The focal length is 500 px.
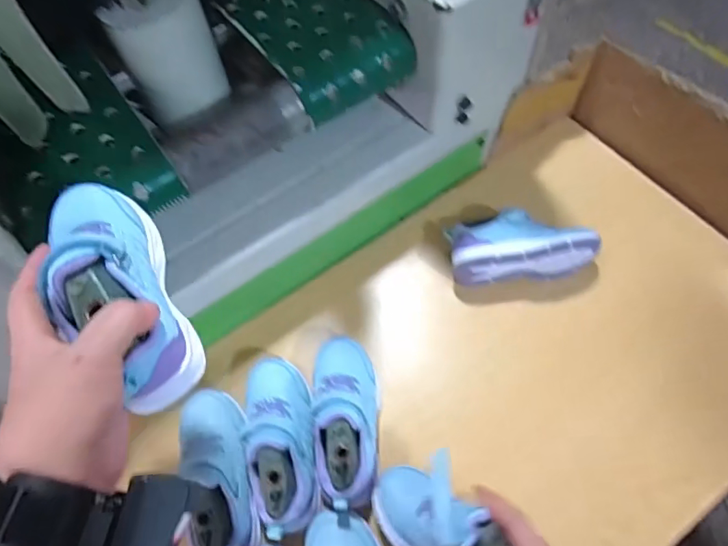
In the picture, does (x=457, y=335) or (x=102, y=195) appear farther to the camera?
(x=457, y=335)

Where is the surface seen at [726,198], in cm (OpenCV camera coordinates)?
(46.2, -9.5, 64.6)

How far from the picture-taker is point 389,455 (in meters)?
0.565

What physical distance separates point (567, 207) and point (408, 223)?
21.8 centimetres

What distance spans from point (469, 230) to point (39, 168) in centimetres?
47.1

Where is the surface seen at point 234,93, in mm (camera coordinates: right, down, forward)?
(-162, -223, 626)

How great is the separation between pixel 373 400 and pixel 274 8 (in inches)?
17.69

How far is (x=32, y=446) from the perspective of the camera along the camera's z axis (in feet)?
0.782

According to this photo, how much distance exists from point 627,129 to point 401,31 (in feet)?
1.250

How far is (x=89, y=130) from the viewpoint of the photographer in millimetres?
483

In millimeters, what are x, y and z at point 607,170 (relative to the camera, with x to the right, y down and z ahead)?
(339, -142, 704)

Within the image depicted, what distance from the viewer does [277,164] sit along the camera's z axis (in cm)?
59.0

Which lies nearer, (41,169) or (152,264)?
(152,264)

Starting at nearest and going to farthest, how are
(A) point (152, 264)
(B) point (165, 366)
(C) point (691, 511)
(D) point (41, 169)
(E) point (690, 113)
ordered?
1. (B) point (165, 366)
2. (A) point (152, 264)
3. (D) point (41, 169)
4. (C) point (691, 511)
5. (E) point (690, 113)

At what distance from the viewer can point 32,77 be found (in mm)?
438

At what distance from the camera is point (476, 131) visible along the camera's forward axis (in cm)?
66.0

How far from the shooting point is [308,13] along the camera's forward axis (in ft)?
1.815

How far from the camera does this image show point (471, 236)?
635 mm

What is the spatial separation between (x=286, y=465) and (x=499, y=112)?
50.0 centimetres

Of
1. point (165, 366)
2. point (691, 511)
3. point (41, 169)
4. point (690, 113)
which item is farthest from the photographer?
point (690, 113)

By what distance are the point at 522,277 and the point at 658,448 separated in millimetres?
240

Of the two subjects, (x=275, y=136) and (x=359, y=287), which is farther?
(x=359, y=287)

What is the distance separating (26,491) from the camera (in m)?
0.230
